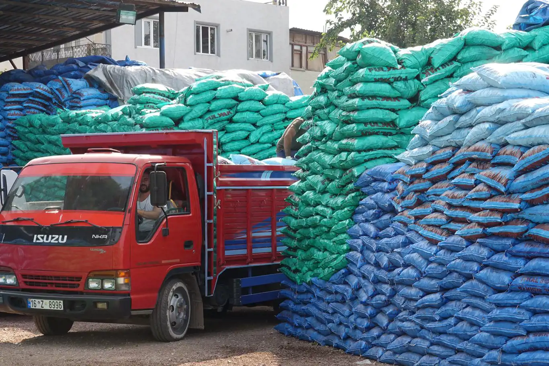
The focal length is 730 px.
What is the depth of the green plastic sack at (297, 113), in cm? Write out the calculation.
Edges: (286, 115), (304, 110)
Physical span ≈ 34.0 cm
Apparent span = √((304 − 286)² + (115 − 110)²) = 19 px
Depth = focal length × physical span / apparent span = 730 × 34.0 / 19 = 1306.3 cm
